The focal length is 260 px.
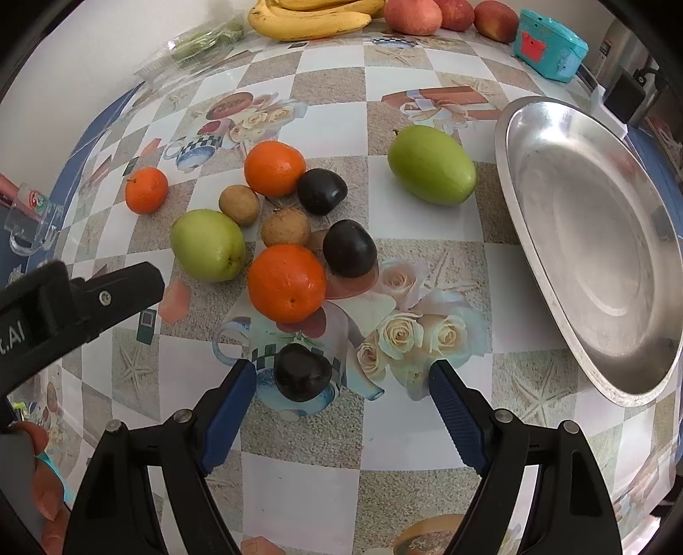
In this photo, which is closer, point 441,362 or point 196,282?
point 441,362

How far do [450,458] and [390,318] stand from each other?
0.081 m

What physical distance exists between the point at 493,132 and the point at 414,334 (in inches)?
6.39

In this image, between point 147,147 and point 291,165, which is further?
point 147,147

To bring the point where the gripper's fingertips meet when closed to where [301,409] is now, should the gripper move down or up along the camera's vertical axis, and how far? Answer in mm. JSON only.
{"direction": "down", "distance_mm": 21}

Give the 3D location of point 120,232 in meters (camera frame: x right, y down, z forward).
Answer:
(-0.203, -0.057, 0.174)

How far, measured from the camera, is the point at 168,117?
0.673ft

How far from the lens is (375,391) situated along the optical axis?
11.9 cm

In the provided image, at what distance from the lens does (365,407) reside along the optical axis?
0.118 meters

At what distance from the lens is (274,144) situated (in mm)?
126

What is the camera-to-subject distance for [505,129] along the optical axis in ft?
0.357

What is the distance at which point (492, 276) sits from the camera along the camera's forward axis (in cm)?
12.4

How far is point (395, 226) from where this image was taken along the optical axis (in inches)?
5.42

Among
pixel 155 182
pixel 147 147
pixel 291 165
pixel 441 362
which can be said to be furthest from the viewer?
pixel 147 147

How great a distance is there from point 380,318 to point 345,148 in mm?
113

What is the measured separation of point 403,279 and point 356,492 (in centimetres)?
11.5

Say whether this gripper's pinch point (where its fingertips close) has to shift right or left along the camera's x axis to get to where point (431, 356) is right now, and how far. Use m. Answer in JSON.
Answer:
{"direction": "right", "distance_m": 0.043}

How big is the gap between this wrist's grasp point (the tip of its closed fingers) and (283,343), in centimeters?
3.2

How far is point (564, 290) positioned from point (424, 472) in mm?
130

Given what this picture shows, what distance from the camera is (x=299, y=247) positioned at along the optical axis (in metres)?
0.115

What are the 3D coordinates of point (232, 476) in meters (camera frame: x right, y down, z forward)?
(-0.063, 0.106, 0.116)

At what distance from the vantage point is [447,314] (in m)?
0.123

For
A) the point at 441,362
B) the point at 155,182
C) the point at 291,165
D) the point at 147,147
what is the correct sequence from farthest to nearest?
the point at 147,147 → the point at 155,182 → the point at 291,165 → the point at 441,362

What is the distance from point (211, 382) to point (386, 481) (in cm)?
10.9

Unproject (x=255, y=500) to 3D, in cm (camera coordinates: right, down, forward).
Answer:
(-4.9, 11.9, 11.0)

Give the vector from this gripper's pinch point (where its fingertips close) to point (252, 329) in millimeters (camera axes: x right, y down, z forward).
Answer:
(-48, -17, 4)

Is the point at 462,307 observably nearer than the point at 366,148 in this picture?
Yes
